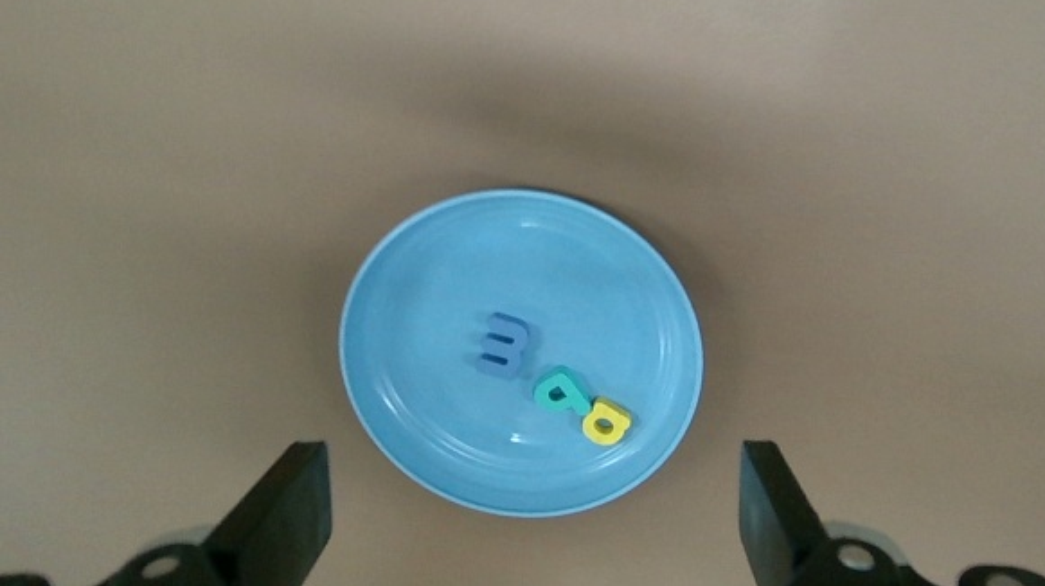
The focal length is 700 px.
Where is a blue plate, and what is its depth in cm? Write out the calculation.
Position in the image: (542, 257)
Endpoints: (340, 354), (700, 354)
Size in pixels = 700 − 340 = 360 px
Physical size ≈ 19.7 cm
Depth = focal length × physical size ÷ size in pixels = 700 × 19.7 ÷ 360 = 38.3 cm
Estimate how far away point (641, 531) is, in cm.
43.3
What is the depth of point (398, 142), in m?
0.373
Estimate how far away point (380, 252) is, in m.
0.364
